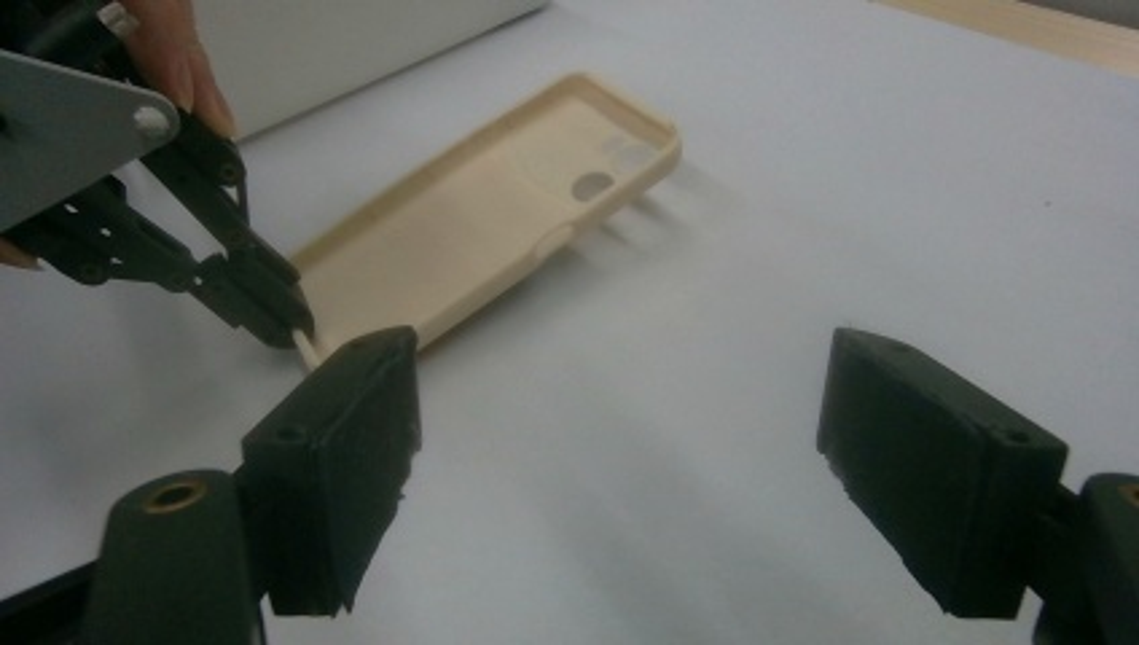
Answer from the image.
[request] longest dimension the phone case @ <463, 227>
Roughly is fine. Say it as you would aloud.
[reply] seven inches
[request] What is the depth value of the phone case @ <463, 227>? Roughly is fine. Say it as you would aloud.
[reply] ten inches
